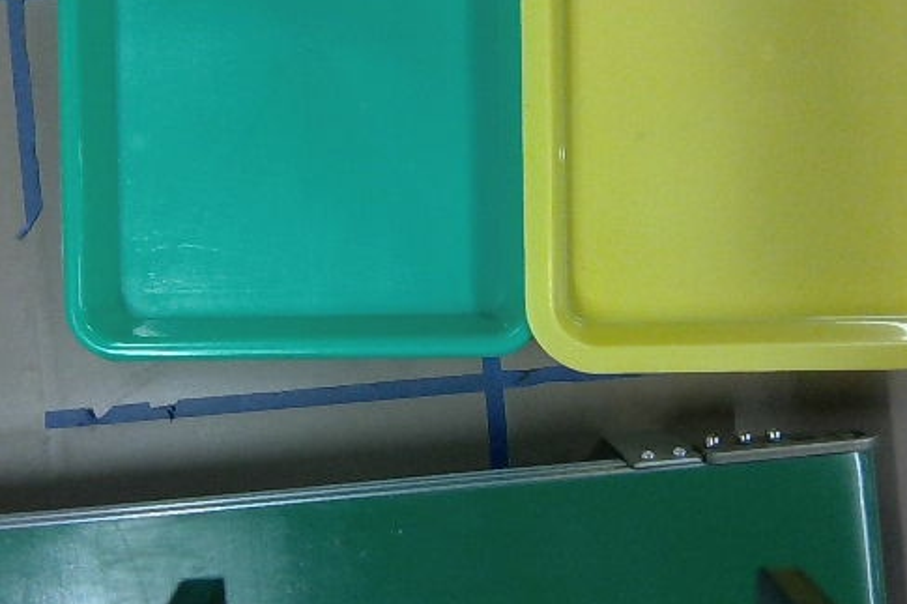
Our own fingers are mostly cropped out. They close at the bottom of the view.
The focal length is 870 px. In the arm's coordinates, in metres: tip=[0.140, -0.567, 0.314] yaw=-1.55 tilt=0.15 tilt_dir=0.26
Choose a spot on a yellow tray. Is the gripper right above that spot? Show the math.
Yellow tray: at (773, 15)
Spot straight below the gripper: (467, 406)
Gap right in the picture ≈ 0.167 m
Gap up in the picture ≈ 0.204 m
Picture right, in the arm's axes = (cos(yaw), sin(yaw)) = (cos(-1.55), sin(-1.55)) = (0.021, -1.000)
Picture up, in the arm's axes = (-sin(yaw), cos(yaw)) = (1.000, 0.021)
Move = gap right × picture right + gap up × picture up = 0.167 × (0.021, -1.000) + 0.204 × (1.000, 0.021) = (0.208, -0.163) m
Target = tip + move = (0.140, -0.567) + (0.208, -0.163) = (0.348, -0.730) m
Length of the move = √(0.208² + (-0.163)²) = 0.264 m
Lined up (within 0.02 m)? 0.264 ≥ 0.02, so no
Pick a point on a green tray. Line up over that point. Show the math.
Green tray: at (290, 15)
Spot straight below the gripper: (467, 406)
Gap right in the picture ≈ -0.090 m
Gap up in the picture ≈ 0.213 m
Picture right, in the arm's axes = (cos(yaw), sin(yaw)) = (cos(-1.55), sin(-1.55)) = (0.021, -1.000)
Picture up, in the arm's axes = (-sin(yaw), cos(yaw)) = (1.000, 0.021)
Move = gap right × picture right + gap up × picture up = -0.090 × (0.021, -1.000) + 0.213 × (1.000, 0.021) = (0.211, 0.094) m
Target = tip + move = (0.140, -0.567) + (0.211, 0.094) = (0.351, -0.473) m
Length of the move = √(0.211² + 0.094²) = 0.231 m
Lined up before the move (within 0.02 m)? 0.231 ≥ 0.02, so no
